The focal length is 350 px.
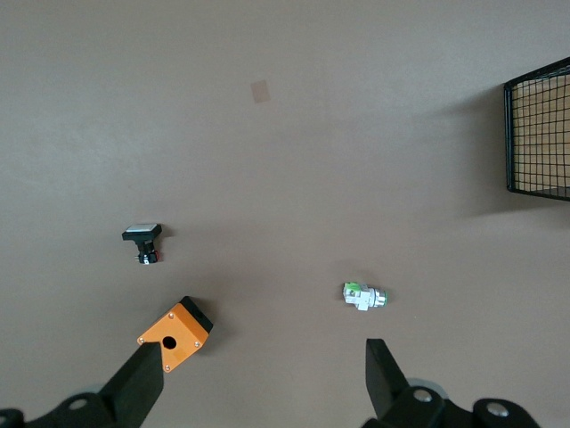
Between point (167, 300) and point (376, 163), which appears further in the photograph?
point (167, 300)

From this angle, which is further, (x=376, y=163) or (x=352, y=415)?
(x=352, y=415)

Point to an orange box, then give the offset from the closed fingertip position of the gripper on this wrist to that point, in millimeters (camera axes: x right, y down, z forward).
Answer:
(175,333), offset (-158, 112, 352)

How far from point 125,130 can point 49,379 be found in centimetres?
47.2

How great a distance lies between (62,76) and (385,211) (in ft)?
1.744

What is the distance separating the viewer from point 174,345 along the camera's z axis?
526 mm

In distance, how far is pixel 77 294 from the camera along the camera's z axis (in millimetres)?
585

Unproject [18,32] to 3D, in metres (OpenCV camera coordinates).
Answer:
(-0.400, -0.275, 0.511)

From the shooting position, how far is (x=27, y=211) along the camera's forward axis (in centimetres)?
56.2

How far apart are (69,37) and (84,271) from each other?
14.33 inches

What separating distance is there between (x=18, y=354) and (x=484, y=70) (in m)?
0.895

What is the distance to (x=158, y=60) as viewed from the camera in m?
0.506

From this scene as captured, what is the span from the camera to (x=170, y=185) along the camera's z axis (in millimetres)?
540

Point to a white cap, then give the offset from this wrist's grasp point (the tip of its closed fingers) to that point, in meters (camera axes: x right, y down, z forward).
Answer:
(142, 240), offset (-0.211, -0.028, 0.361)

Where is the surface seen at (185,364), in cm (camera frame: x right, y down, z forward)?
(-17.8, 25.5, 59.9)

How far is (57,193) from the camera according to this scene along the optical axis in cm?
55.3

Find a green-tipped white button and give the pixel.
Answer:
[365, 295]

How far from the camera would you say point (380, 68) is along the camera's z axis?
1.612ft

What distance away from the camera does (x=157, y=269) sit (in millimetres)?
568
